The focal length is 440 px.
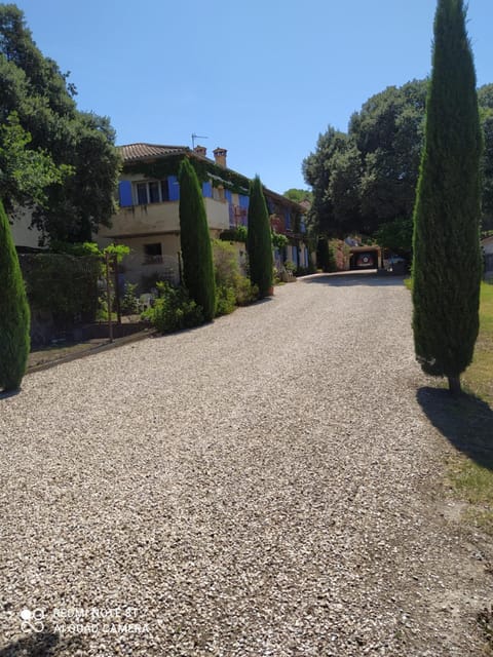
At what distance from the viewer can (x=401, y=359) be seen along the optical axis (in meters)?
7.14

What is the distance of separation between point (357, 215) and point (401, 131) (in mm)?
5464

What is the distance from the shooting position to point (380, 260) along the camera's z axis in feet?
168

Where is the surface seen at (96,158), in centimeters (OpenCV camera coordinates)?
(-542, -613, 1600)

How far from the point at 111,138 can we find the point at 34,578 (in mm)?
17663

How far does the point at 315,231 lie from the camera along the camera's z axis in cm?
3114

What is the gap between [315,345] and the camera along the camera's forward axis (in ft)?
28.2

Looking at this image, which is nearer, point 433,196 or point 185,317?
point 433,196

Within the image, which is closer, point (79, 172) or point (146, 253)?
point (79, 172)

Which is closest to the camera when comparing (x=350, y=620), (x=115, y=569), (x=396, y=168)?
(x=350, y=620)

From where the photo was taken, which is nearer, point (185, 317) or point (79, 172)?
point (185, 317)

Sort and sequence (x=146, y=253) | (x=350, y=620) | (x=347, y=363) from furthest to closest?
1. (x=146, y=253)
2. (x=347, y=363)
3. (x=350, y=620)

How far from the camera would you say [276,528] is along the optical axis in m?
2.78

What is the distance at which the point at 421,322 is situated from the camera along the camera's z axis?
561 centimetres

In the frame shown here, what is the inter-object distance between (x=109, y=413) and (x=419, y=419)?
3456mm

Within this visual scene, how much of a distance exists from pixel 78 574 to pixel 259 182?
61.8 feet

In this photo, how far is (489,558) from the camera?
2.46 meters

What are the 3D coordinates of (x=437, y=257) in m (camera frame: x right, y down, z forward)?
(2.31, -0.87, 5.38)

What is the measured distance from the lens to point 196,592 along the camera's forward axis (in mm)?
2238

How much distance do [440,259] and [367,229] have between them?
87.6 ft

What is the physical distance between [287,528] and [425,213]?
421 centimetres

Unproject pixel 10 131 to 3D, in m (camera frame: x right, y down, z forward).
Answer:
(-6.02, -5.03, 11.34)

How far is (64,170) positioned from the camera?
13.6 meters
